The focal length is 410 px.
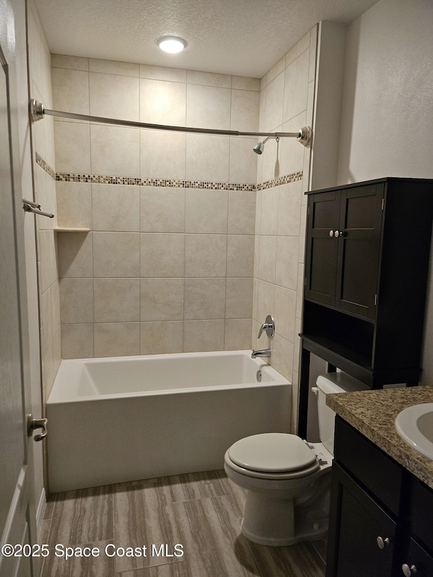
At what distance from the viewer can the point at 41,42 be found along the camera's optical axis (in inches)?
95.6

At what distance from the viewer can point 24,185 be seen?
6.11 ft

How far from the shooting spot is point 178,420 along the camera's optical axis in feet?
8.38

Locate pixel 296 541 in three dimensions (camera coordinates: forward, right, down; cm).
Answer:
(201, 39, 124)

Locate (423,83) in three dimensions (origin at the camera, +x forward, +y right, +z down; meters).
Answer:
(1.75, 0.88, -0.87)

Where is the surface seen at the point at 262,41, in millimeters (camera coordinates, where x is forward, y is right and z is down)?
(2549, 288, -1536)

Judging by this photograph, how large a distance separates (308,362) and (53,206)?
1.96m

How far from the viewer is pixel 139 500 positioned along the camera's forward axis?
2328mm

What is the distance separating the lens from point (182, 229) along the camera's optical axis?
3203mm

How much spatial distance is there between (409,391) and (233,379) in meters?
1.92

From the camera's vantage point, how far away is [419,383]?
176cm

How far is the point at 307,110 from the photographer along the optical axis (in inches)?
97.8

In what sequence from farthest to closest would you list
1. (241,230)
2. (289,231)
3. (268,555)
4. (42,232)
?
1. (241,230)
2. (289,231)
3. (42,232)
4. (268,555)

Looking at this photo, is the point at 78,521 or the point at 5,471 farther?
the point at 78,521

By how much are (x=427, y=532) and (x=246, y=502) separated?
1.22 meters

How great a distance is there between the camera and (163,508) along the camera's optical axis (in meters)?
2.26

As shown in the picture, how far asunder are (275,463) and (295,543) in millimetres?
450

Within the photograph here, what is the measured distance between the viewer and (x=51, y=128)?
9.06 ft

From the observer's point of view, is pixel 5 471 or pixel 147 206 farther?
pixel 147 206

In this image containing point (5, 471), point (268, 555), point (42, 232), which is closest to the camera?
point (5, 471)

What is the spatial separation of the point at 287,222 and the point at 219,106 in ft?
3.71

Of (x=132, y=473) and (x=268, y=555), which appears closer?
(x=268, y=555)

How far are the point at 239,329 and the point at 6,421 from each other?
270 centimetres
